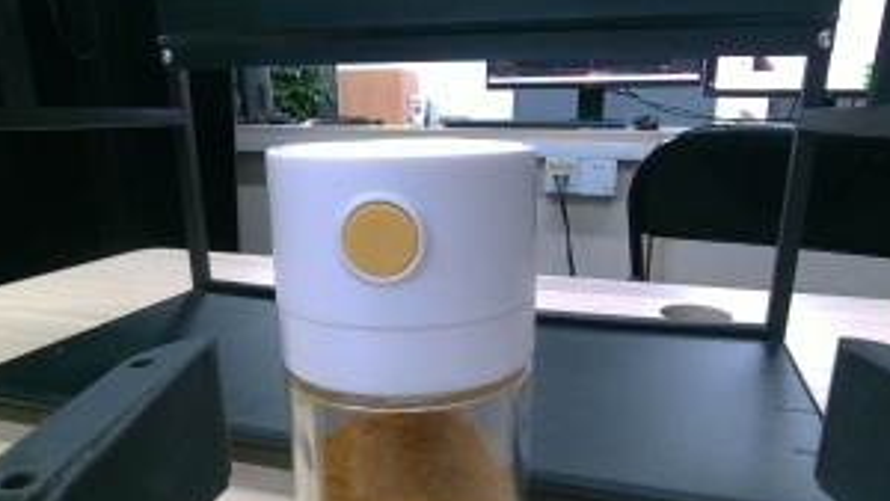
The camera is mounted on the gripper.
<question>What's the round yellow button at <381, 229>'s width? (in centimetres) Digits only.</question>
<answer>1.6</answer>
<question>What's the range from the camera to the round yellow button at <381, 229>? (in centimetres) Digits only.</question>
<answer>13.4</answer>
